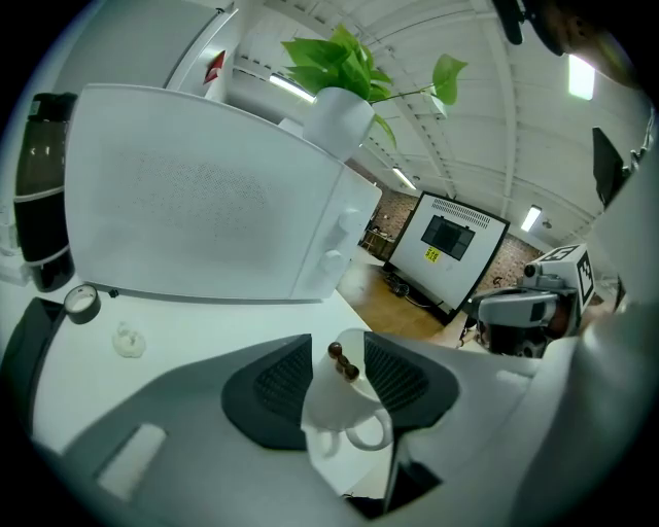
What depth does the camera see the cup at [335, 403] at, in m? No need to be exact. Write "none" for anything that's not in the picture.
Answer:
0.11 meters
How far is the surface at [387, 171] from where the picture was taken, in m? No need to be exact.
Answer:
4.06 meters
